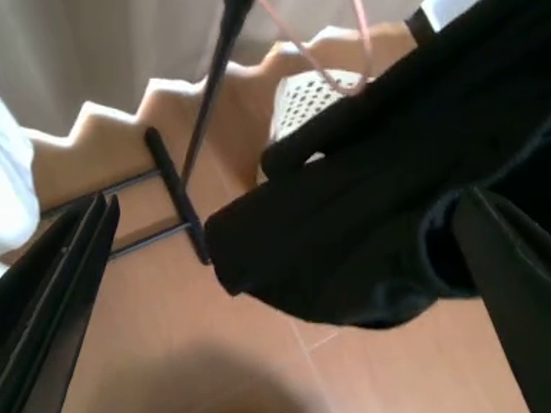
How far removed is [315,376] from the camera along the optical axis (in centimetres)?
120.9

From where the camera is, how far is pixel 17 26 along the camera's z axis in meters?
0.748

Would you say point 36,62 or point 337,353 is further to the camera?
point 337,353

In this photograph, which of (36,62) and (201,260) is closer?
(36,62)

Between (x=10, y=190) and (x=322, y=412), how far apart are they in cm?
92.4

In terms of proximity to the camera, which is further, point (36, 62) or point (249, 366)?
point (249, 366)

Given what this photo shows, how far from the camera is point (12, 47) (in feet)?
2.544

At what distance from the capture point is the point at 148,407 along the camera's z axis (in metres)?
1.068

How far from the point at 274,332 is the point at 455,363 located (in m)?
0.556

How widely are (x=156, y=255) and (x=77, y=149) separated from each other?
0.348 meters

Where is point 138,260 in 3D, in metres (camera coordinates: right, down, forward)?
(-0.356, 0.142, 1.174)

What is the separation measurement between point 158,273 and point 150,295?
58mm

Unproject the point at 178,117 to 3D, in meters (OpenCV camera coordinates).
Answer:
(-0.276, -0.250, 1.304)

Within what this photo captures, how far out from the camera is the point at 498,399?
1.344 m

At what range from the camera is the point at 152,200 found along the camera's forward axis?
1.210 m

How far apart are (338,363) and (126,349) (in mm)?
559

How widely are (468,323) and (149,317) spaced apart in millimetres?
938

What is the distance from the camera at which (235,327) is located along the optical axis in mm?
1188

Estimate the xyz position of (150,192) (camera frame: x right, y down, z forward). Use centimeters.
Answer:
(-33.2, -3.8, 121.7)

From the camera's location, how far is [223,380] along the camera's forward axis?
3.735 feet

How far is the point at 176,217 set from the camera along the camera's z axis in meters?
1.212
